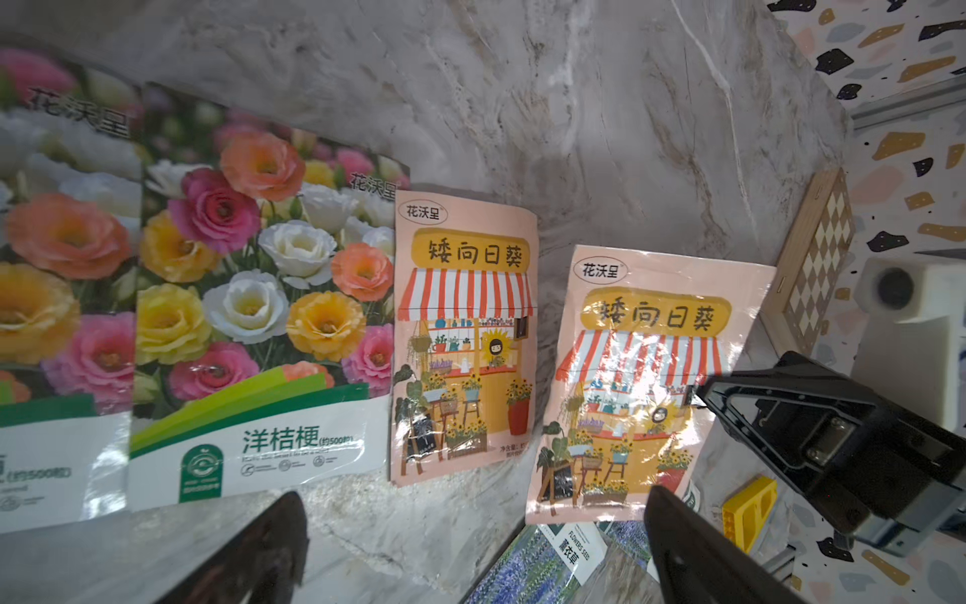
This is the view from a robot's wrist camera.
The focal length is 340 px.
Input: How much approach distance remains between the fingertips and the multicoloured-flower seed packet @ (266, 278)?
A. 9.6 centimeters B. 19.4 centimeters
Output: A
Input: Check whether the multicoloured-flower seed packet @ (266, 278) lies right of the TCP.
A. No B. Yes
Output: A
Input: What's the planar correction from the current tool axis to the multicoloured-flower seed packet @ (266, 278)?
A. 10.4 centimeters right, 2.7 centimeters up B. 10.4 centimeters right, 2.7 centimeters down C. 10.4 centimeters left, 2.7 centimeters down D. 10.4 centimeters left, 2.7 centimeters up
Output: D
